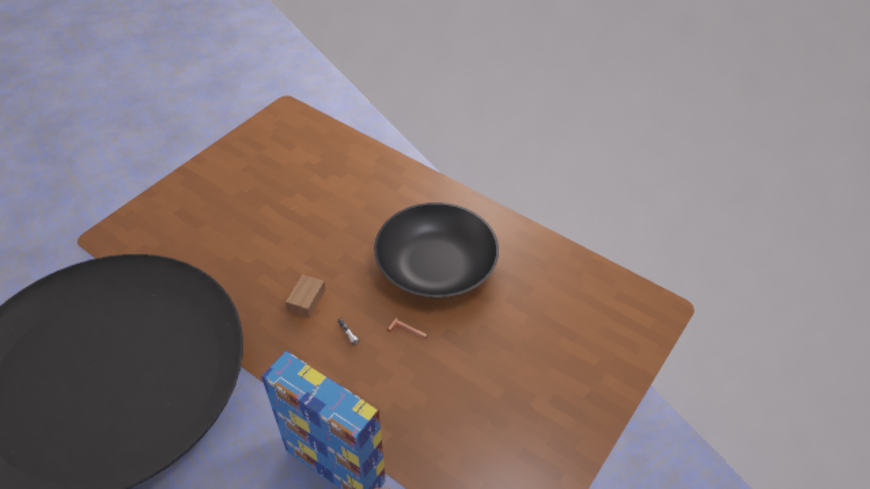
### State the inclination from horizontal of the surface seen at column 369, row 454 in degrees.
90 degrees

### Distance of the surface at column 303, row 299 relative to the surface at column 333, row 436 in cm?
22.2 centimetres

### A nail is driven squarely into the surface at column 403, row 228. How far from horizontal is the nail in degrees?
49 degrees

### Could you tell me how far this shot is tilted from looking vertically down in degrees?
41 degrees

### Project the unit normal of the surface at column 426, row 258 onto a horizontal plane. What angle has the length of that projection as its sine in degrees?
0 degrees

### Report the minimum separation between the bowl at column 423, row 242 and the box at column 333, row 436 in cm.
16.4 centimetres

